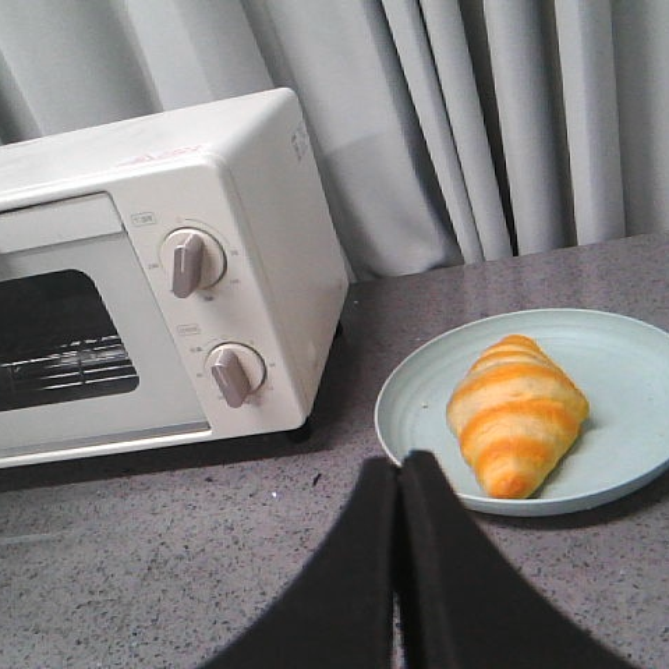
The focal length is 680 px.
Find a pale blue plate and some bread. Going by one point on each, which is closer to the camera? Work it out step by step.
Pale blue plate: at (650, 377), depth ≈ 43.9 cm
Bread: at (517, 413), depth ≈ 38.1 cm
Compare the depths: 38.1 < 43.9
Closer to the camera: bread
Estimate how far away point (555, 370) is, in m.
0.401
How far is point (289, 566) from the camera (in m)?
0.374
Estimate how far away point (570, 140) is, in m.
0.626
